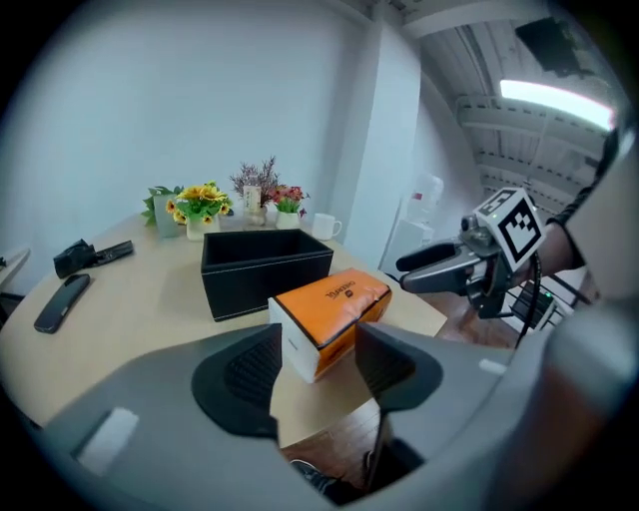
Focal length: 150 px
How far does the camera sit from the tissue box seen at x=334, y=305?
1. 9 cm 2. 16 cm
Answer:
2
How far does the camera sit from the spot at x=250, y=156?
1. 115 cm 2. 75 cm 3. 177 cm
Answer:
2
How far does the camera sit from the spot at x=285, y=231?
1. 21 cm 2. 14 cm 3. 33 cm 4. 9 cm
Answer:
3
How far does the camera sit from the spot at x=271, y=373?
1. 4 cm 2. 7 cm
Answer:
2
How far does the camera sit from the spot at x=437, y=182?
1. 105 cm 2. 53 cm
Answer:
1
